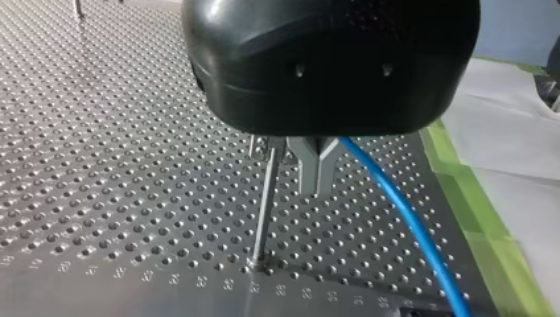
1. what is distance of the surface at <147, 38> to the camera
64.8 centimeters
2. what depth is the surface at <388, 263> at
34.2 centimeters
3. how far the surface at <111, 65> from the surface at <147, 38>
11.5 centimeters
4. Depth estimate for the surface at <491, 275>, please.
34.9 centimeters
5. If you stretched a string from the surface at <491, 275> straight to the surface at <60, 231>, how long would it be?
36.1 centimeters
